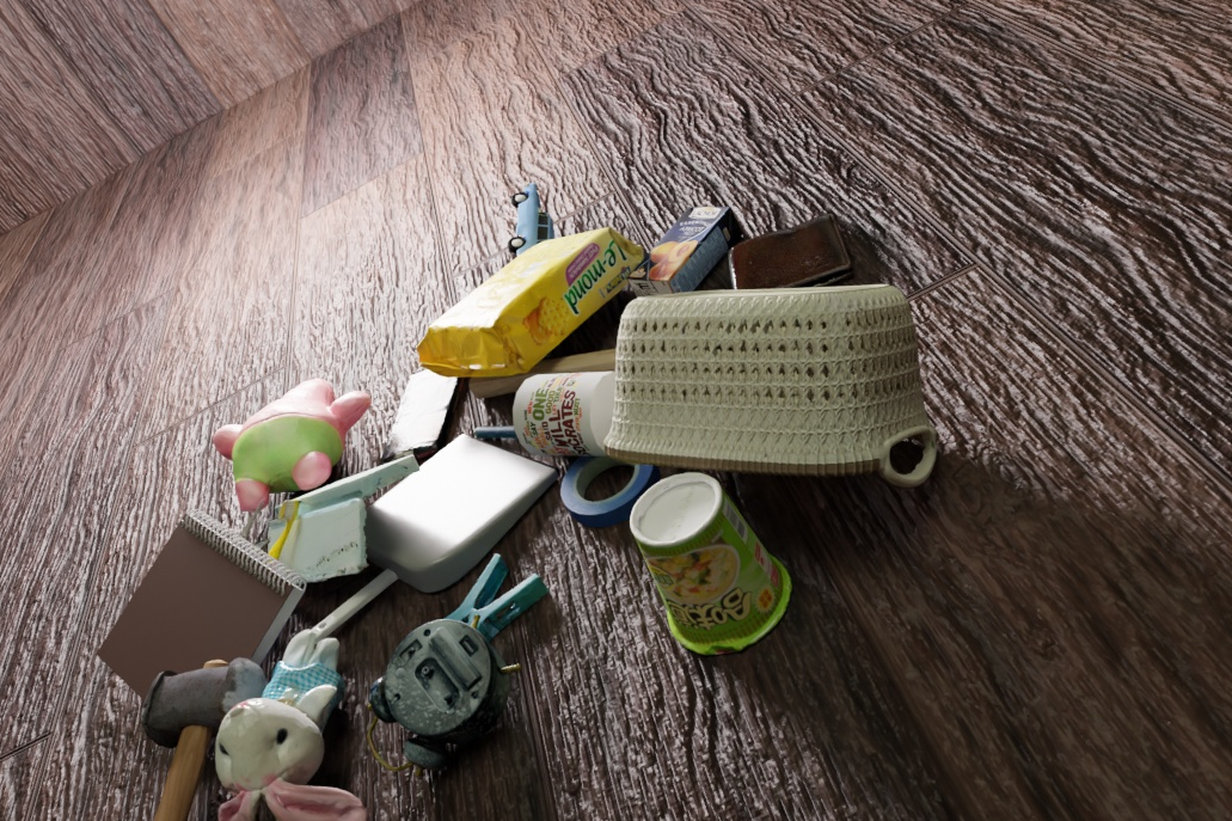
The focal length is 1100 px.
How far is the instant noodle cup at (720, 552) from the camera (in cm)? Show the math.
Edges: (645, 491), (760, 639)
Real span ~ 13.6 cm
Apparent span = sqrt((760 - 645)**2 + (639 - 491)**2) = 187 px
Distance = focal length * real span / apparent span = 1100 * 13.6 / 187 = 80.0 cm
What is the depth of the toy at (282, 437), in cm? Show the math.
Edges: (233, 476), (371, 400)
Real span ~ 17.7 cm
Apparent span = sqrt((371 - 233)**2 + (476 - 400)**2) = 158 px
Distance = focal length * real span / apparent span = 1100 * 17.7 / 158 = 123.2 cm
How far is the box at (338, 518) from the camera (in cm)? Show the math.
Edges: (268, 525), (419, 468)
Real span ~ 15.5 cm
Apparent span = sqrt((419 - 268)**2 + (525 - 468)**2) = 161 px
Distance = focal length * real span / apparent span = 1100 * 15.5 / 161 = 105.9 cm
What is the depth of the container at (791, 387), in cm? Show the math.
Edges: (613, 368), (923, 395)
Real span ~ 24.0 cm
Apparent span = sqrt((923 - 613)**2 + (395 - 368)**2) = 311 px
Distance = focal length * real span / apparent span = 1100 * 24.0 / 311 = 84.9 cm
